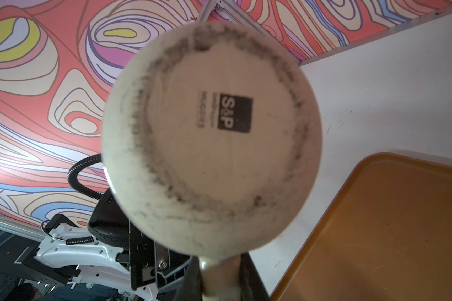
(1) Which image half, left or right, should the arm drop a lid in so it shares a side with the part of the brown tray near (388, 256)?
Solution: right
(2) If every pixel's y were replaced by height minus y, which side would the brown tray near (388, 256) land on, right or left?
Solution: right
